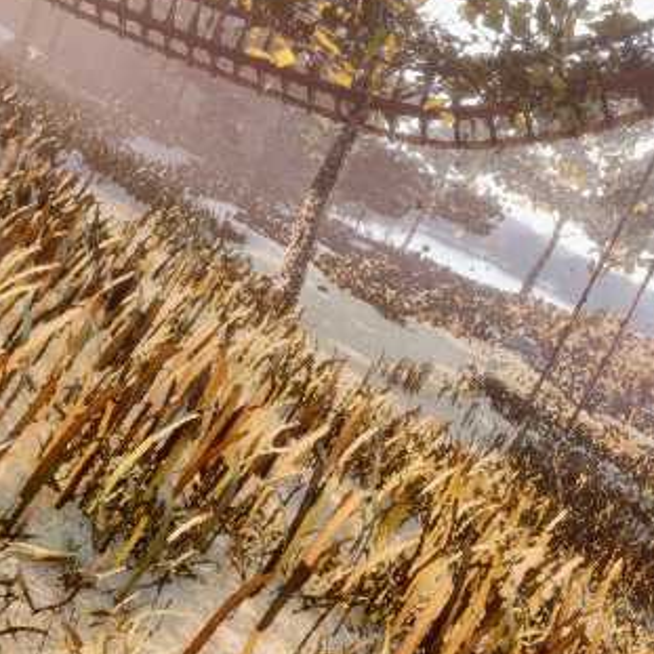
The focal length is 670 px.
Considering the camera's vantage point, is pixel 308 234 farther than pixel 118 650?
Yes

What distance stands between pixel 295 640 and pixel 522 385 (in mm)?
31266

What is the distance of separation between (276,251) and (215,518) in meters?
31.0

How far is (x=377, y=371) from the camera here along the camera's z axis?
23.0 meters

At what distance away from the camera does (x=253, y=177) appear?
72060 millimetres

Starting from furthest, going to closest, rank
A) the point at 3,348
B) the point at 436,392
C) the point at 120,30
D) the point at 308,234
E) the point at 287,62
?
the point at 436,392 → the point at 120,30 → the point at 308,234 → the point at 287,62 → the point at 3,348

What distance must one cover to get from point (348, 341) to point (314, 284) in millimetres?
7530

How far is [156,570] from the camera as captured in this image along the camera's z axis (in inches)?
195

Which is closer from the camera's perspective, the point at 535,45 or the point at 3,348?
the point at 3,348

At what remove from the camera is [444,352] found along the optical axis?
32.8m

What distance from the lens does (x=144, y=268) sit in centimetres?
1019

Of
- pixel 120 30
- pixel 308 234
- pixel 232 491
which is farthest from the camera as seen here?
pixel 120 30

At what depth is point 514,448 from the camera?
19324 millimetres

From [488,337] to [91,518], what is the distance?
38148 millimetres

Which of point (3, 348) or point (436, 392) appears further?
point (436, 392)

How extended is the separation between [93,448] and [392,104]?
15.4 m

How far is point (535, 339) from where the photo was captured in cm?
5534

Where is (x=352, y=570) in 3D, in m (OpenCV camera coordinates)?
(0.20, 2.12, 6.66)

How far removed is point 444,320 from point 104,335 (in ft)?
106

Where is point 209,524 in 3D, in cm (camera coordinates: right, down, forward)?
(-91, 142, 538)

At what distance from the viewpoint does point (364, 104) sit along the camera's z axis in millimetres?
17714

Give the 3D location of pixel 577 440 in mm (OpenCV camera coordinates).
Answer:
(9178, 3858, 26830)

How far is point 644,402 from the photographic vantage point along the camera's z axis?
53893mm
